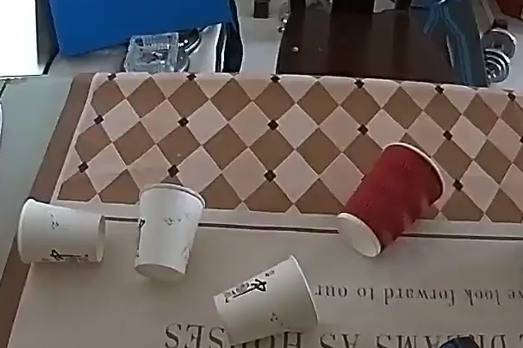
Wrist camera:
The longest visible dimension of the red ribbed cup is 0.128 m.
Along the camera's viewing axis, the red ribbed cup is 0.537 m out.
